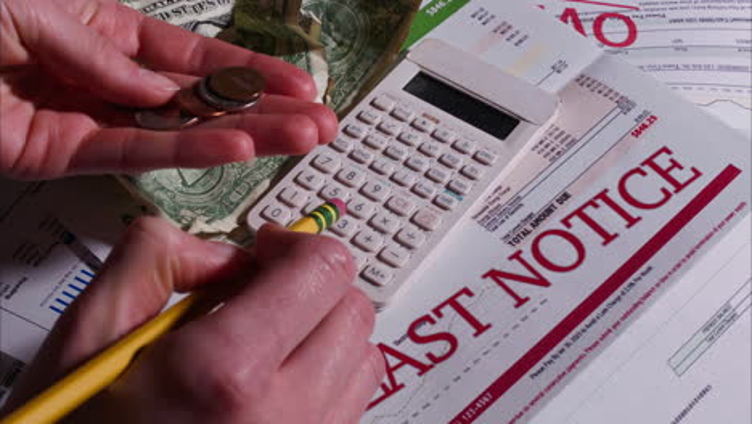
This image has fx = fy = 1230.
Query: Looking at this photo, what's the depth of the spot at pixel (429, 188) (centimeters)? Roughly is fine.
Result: 50 centimeters
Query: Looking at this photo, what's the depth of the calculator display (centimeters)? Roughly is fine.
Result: 53 centimeters
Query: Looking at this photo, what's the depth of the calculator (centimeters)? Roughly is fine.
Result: 51 centimeters
